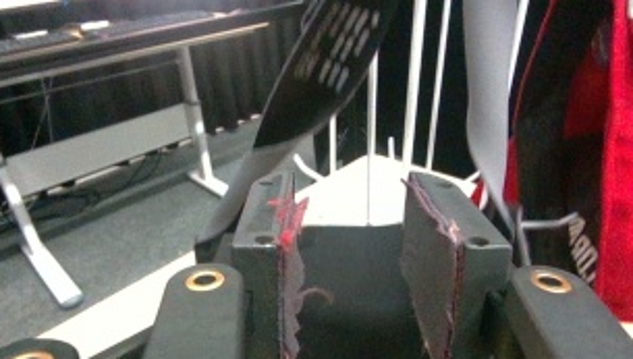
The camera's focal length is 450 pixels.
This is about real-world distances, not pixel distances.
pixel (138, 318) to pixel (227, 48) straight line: 218 centimeters
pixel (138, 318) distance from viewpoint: 51 centimeters
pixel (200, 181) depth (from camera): 207 centimeters
